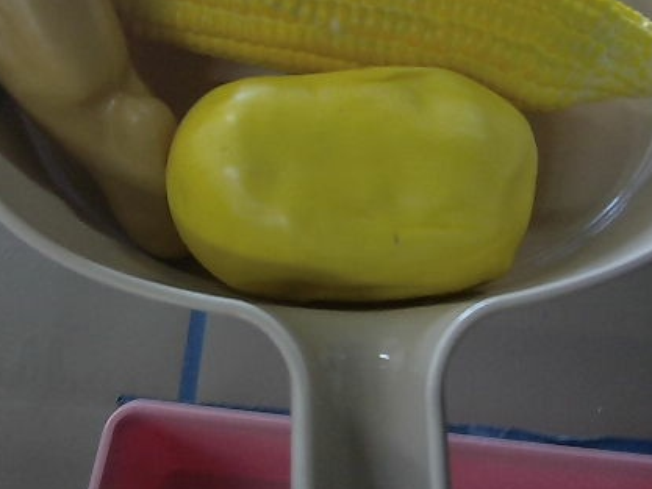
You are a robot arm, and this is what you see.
distance from the surface at column 504, row 263 to the surface at column 296, row 338	5.8 centimetres.
distance from the surface at column 405, row 310 to the ginger root @ column 49, row 24	9.8 centimetres.
distance from the surface at column 533, row 119 to the surface at column 468, row 411	26.0 centimetres.
distance from the surface at column 576, row 105 to the surface at column 418, row 288	6.9 centimetres.
the ginger root @ column 49, row 24 depth (from camera)	15.3 centimetres.
z offset the surface at column 533, row 119 from the surface at column 504, row 263	3.1 centimetres.
the surface at column 576, row 105 vs the surface at column 418, row 288 closest	The surface at column 418, row 288.
